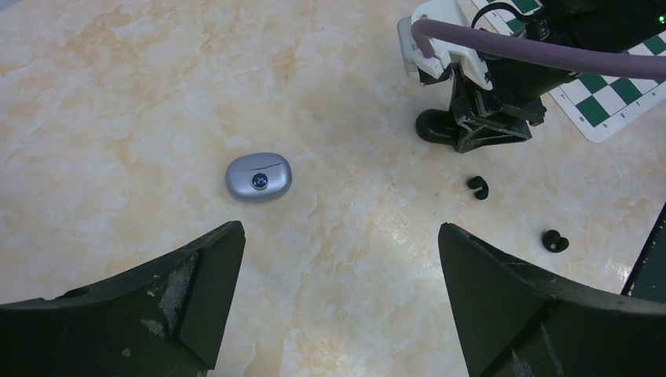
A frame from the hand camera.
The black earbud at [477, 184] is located 27.2 centimetres from the end effector's fingertips.
